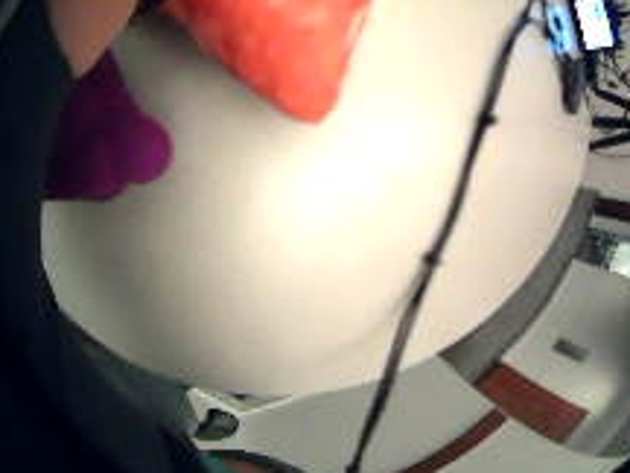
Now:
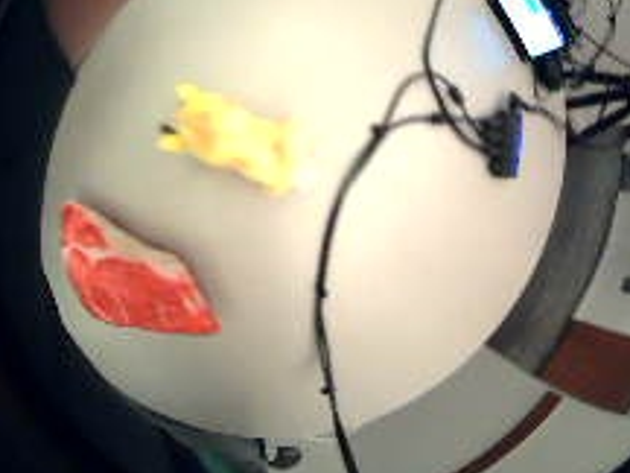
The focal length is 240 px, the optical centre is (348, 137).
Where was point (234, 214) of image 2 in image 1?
out of view
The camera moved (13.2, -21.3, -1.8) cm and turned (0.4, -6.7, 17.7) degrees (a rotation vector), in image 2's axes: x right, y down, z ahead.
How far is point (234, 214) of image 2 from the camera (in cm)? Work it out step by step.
Match in image 1: out of view, so can't triangulate
Estimated depth: about 18.1 cm
